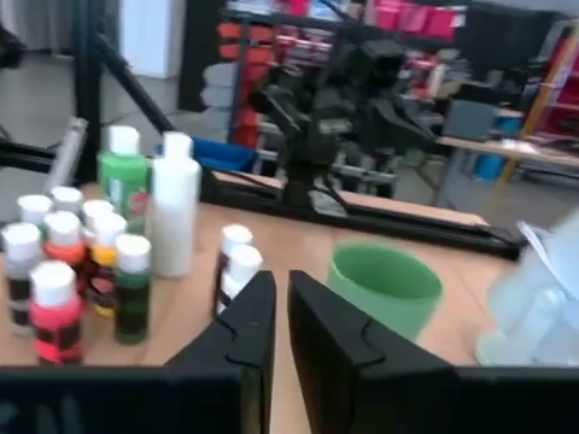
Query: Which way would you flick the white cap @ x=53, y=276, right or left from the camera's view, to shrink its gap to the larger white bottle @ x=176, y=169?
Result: right
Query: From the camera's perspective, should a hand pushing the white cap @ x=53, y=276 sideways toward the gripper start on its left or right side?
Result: left
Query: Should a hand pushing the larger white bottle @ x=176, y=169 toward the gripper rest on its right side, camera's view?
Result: no
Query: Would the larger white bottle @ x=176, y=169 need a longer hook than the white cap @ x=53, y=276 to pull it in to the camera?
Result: yes
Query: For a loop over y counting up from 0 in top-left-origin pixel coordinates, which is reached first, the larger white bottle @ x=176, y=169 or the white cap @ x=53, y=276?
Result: the larger white bottle
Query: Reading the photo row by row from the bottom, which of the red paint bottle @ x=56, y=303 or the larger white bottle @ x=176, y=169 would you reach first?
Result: the red paint bottle
